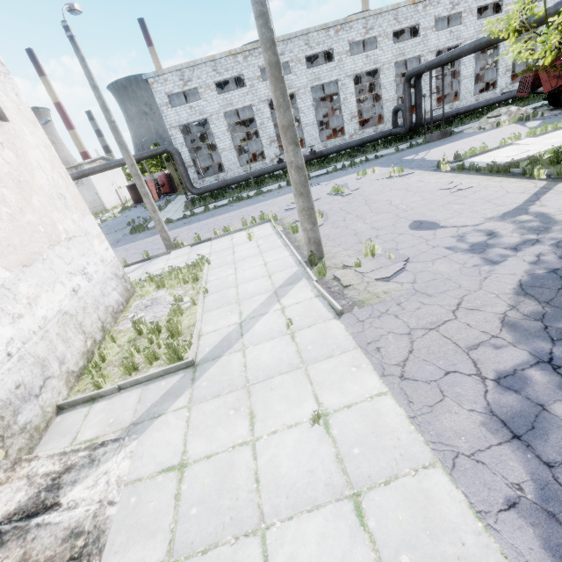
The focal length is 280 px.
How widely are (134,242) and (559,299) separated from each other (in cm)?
1967

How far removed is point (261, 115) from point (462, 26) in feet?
72.4

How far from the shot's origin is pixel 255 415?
163 inches

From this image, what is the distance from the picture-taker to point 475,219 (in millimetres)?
7984

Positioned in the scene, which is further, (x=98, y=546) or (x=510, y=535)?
(x=98, y=546)

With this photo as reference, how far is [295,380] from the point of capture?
453 centimetres

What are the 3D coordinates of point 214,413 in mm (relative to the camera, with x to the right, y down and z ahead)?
(-1035, 2063, 4387)

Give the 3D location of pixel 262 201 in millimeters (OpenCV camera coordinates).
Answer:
(-1214, -5360, 18953)

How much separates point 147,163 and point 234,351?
88365 mm

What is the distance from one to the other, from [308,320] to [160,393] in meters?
3.11

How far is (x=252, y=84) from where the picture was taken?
26.9 meters

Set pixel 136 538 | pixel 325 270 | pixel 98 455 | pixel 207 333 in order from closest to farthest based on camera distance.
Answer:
pixel 136 538 < pixel 98 455 < pixel 207 333 < pixel 325 270

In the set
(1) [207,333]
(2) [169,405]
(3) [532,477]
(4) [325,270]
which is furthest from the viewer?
(4) [325,270]

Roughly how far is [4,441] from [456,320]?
24.3 ft

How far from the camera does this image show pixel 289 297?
22.6ft

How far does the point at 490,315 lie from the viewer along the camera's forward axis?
4.65 meters

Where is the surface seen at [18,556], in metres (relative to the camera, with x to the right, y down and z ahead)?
(-2.91, 3.05, 3.12)

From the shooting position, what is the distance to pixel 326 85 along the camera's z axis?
43594 mm

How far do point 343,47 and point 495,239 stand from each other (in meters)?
29.6

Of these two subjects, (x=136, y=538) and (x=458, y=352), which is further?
(x=458, y=352)

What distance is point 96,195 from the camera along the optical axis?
46.8 m

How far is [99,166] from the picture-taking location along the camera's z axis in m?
23.6

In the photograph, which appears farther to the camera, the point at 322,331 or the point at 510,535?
the point at 322,331
